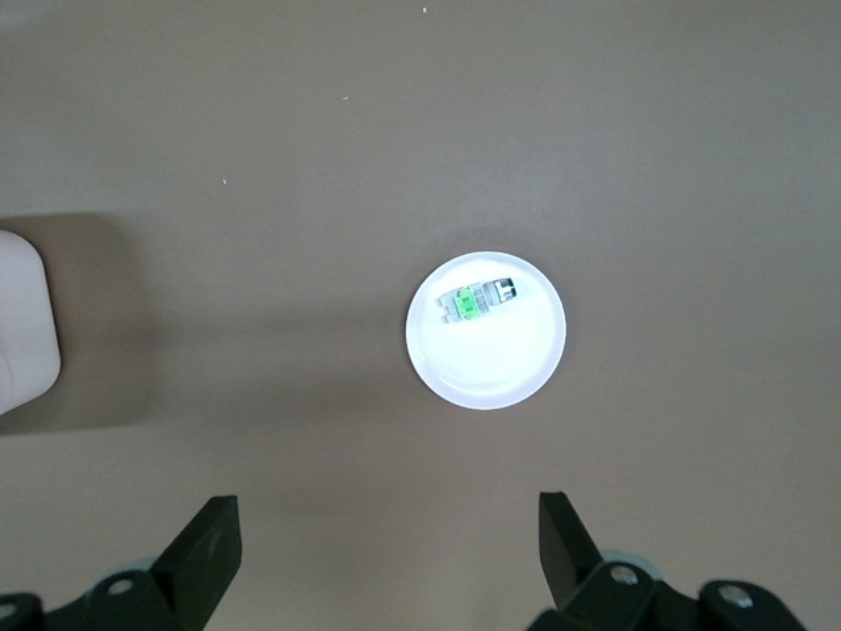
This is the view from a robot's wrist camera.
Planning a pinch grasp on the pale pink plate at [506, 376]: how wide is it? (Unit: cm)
Roughly 18.6 cm
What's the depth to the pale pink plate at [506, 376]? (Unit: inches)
Roughly 23.9 in
